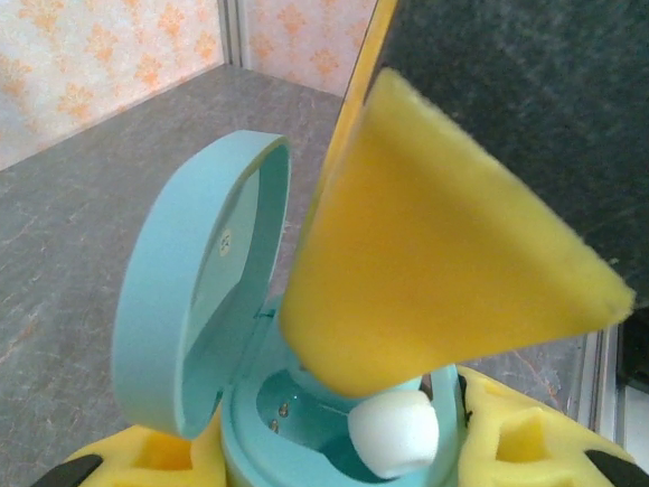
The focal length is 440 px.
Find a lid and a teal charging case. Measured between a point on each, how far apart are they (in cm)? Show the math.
Lid: at (233, 187), depth: about 5.9 cm
Teal charging case: at (166, 382), depth: about 5.4 cm
Offset across the image: about 2.6 cm
Depth offset = 5.9 - 5.4 = 0.5 cm
Total distance = sqrt(offset across the image^2 + depth offset^2) = sqrt(2.6^2 + 0.5^2) = 2.6 cm
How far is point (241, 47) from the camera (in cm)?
86.9
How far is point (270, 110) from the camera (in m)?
0.731
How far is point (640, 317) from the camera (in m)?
0.437
